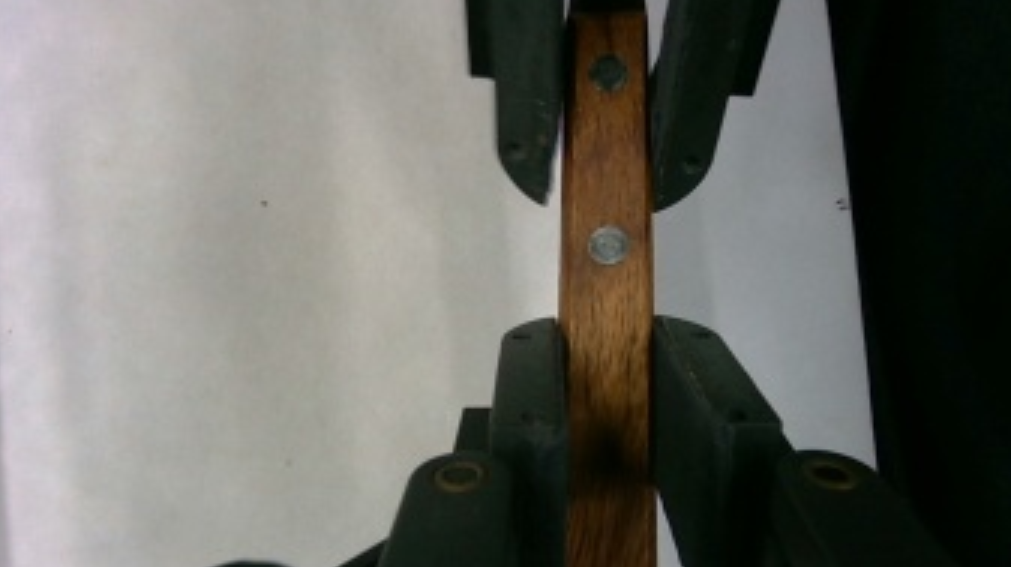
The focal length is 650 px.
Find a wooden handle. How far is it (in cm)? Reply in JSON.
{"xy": [607, 184], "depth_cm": 8.7}
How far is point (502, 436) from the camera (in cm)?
7.0
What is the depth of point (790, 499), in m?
0.062
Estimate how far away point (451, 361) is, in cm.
16.2
